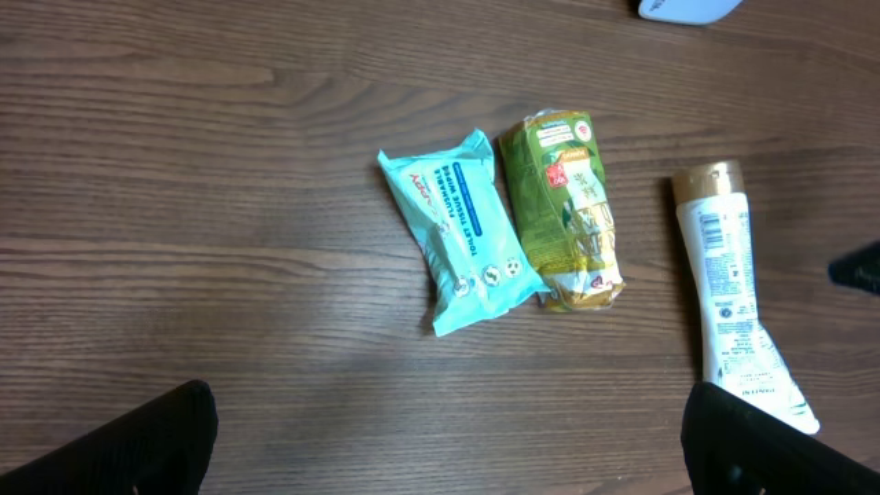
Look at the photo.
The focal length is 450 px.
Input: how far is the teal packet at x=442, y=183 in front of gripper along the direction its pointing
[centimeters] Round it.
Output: About 20 centimeters, forward only.
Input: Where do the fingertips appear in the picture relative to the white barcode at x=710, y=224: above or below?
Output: The fingertips appear below the white barcode at x=710, y=224 in the picture.
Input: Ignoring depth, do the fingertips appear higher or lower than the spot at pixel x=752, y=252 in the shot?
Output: In the shot, the fingertips appear lower than the spot at pixel x=752, y=252.
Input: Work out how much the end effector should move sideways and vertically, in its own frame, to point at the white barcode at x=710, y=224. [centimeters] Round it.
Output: The alignment correction needed for the white barcode at x=710, y=224 in the gripper frame is 20 centimeters to the right and 6 centimeters down.
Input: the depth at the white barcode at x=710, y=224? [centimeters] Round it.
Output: 33 centimeters, roughly.
